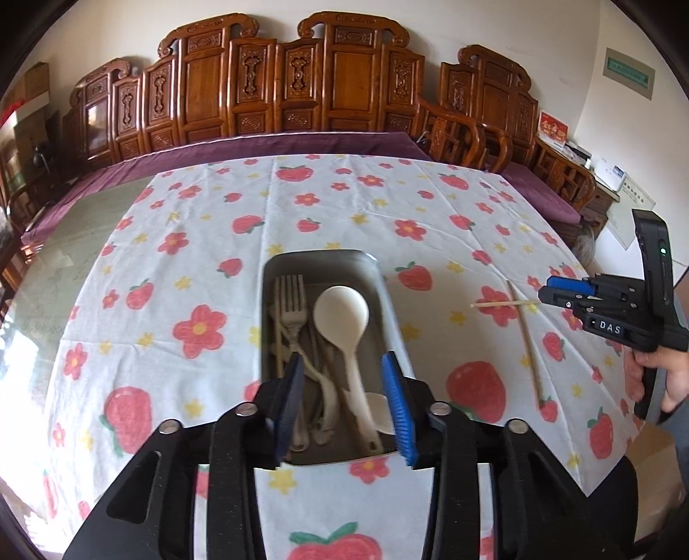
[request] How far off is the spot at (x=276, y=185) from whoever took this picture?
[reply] 18.8 inches
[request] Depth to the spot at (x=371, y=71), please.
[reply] 35.5 inches
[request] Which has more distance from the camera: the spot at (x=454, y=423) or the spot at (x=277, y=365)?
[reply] The spot at (x=277, y=365)
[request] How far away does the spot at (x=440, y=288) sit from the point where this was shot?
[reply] 13.4 inches
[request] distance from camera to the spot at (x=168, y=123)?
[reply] 34.7 inches
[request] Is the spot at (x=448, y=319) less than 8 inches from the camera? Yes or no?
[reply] No
